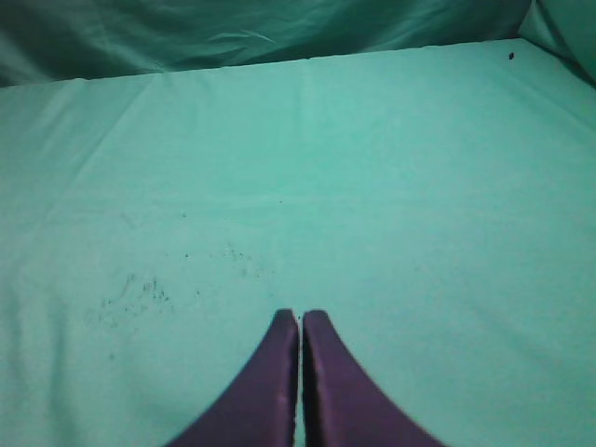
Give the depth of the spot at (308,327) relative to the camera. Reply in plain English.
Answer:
Maybe 0.102 m.
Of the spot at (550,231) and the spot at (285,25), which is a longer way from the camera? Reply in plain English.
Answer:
It's the spot at (285,25).
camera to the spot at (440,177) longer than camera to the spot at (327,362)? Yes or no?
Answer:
Yes
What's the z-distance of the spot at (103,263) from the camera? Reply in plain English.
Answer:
0.353 m.
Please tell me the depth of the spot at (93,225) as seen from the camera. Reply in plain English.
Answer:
Somewhere near 0.394 m.
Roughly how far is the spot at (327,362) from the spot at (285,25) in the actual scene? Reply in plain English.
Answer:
About 0.625 m.
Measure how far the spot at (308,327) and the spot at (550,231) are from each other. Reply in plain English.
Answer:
Estimated: 0.268 m.
